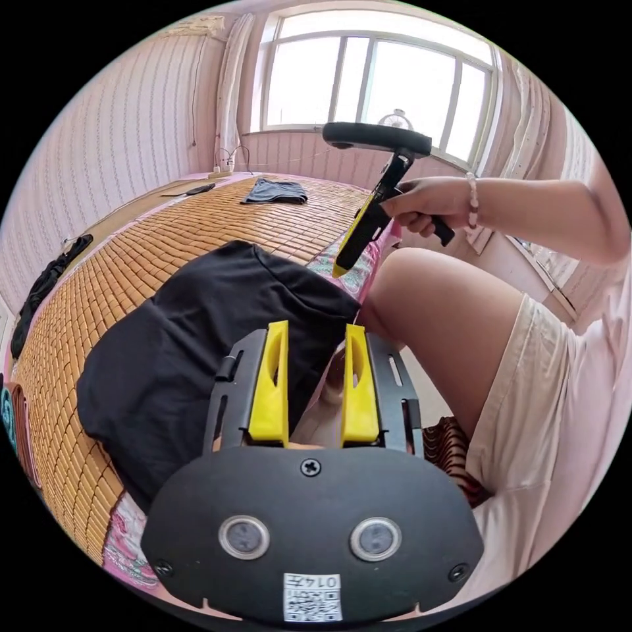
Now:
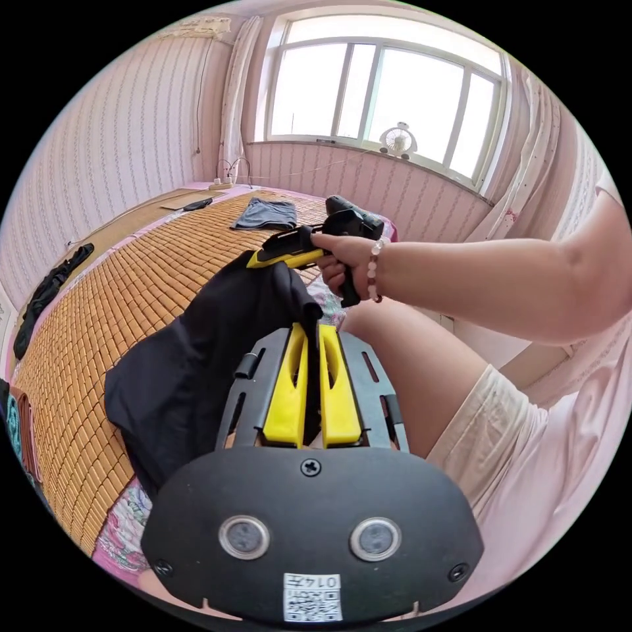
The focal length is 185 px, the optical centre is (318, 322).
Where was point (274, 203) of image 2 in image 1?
[280, 183]
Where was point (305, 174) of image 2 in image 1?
[304, 159]
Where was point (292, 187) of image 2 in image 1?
[292, 172]
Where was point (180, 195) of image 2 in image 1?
[179, 185]
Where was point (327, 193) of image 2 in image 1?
[327, 177]
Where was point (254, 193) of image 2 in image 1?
[257, 177]
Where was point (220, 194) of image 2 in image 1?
[221, 180]
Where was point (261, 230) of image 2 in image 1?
[273, 203]
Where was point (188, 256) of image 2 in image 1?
[201, 227]
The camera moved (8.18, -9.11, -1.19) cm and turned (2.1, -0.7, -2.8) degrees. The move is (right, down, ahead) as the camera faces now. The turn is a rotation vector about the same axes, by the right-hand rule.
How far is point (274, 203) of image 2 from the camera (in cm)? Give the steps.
In image 1: (280, 183)
Lens distortion: too large to triangulate
Depth: about 89.4 cm
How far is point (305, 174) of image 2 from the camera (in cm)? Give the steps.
In image 1: (304, 159)
Lens distortion: too large to triangulate
Depth: about 156.7 cm
